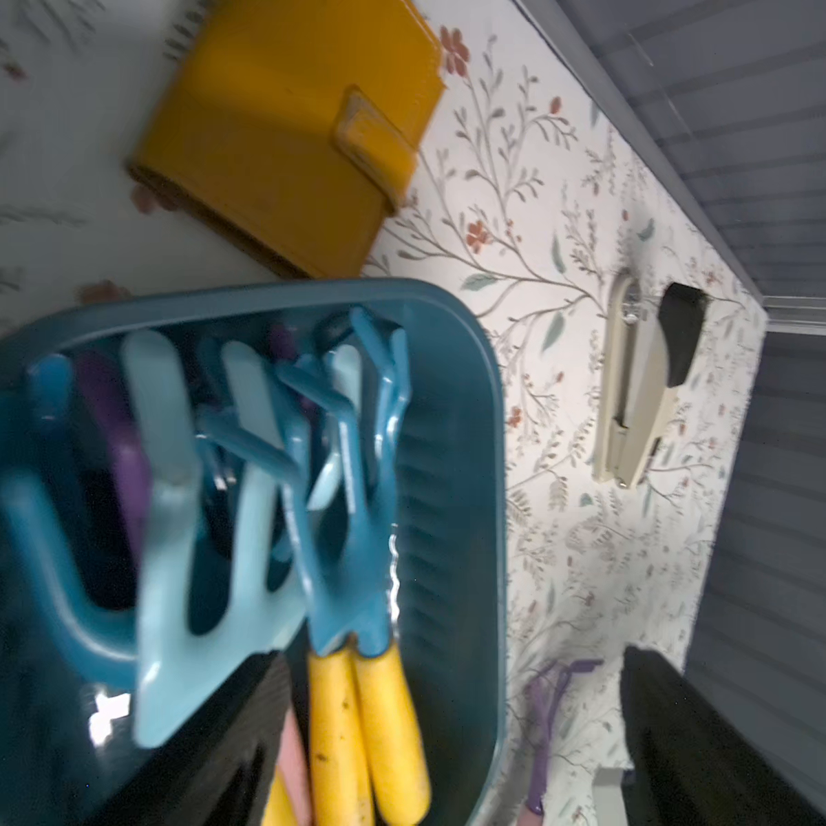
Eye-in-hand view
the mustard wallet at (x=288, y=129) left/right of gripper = left
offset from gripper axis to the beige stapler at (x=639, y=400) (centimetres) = right by 14.2, down by 5.9
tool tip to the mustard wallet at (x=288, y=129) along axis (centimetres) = 11.2
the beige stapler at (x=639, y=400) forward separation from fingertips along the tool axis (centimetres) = 24.6
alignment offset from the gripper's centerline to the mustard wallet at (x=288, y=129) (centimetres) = left by 5.2, up by 9.7
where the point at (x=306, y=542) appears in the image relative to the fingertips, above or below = above
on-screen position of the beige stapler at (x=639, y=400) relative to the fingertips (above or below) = above
